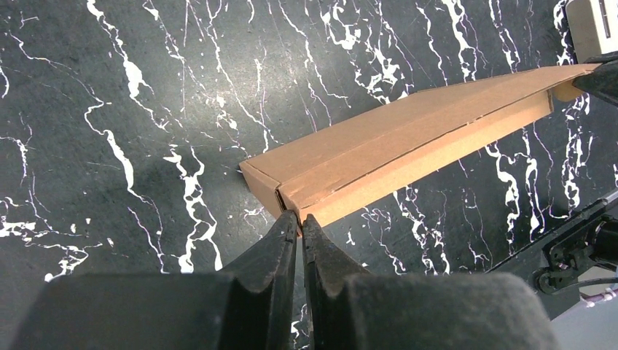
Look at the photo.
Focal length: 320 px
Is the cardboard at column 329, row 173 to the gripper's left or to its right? right
